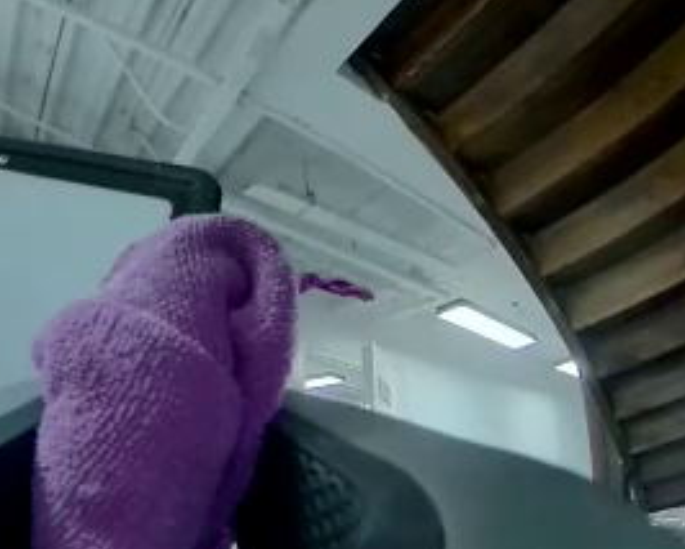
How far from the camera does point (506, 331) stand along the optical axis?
3025mm

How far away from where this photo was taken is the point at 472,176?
139.5 centimetres

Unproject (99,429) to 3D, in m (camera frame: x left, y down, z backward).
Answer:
(0.037, 0.028, -0.056)

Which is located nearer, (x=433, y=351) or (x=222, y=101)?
(x=222, y=101)

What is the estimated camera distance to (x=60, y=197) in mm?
136

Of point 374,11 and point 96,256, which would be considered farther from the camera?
point 374,11

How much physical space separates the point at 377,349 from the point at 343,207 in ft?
3.114

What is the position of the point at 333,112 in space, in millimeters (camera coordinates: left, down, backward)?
(4, -529, -1275)

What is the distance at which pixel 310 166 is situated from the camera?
1836mm

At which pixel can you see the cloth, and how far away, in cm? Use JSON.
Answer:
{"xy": [158, 423], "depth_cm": 6.1}

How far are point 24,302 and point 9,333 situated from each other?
0.014m

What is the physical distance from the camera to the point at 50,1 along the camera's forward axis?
0.719 metres

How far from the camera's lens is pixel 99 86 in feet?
4.107

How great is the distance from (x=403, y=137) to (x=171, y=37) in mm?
919

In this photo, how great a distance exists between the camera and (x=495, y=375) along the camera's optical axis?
406.8cm

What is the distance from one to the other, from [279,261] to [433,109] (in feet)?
4.631

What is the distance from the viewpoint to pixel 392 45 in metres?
1.242

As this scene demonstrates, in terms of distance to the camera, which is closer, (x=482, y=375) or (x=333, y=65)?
(x=333, y=65)
